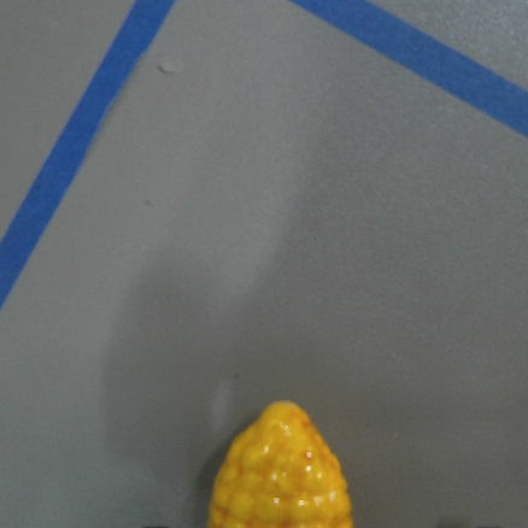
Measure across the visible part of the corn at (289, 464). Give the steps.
Actual size ≈ 3.0 cm
Endpoints: (223, 464), (339, 464)
Size in pixels = 339 − 223 = 116 px
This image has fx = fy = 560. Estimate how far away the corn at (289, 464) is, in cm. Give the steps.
Distance from the camera = focal length × actual size / size in pixels = 560 × 3.0 / 116 = 14.5 cm
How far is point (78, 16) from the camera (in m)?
0.158
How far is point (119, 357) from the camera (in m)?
0.164
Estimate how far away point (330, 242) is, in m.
0.155
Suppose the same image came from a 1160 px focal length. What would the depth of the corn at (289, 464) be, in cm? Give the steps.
Distance from the camera = focal length × actual size / size in pixels = 1160 × 3.0 / 116 = 30.0 cm
